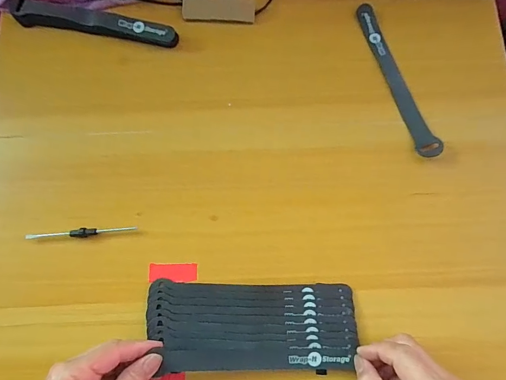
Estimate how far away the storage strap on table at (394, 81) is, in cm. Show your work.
Edges: (357, 8), (434, 157)
Real span parallel to the image plane ≈ 18.5 cm
Apparent span = √((434 − 357)² + (157 − 8)²) = 168 px
Focal length ≈ 340 px
Distance from the camera = focal length × real span ÷ apparent span = 340 × 18.5 ÷ 168 = 37.4 cm
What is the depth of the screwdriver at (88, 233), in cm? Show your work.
Edges: (25, 235), (137, 230)
Real span parallel to the image plane ≈ 11.6 cm
Apparent span = √((137 − 25)² + (235 − 230)²) = 112 px
Distance from the camera = focal length × real span ÷ apparent span = 340 × 11.6 ÷ 112 = 35.2 cm
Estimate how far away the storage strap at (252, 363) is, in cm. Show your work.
Edges: (161, 362), (351, 358)
Real span parallel to the image plane ≈ 17.9 cm
Apparent span = √((351 − 161)² + (362 − 358)²) = 190 px
Distance from the camera = focal length × real span ÷ apparent span = 340 × 17.9 ÷ 190 = 32.0 cm
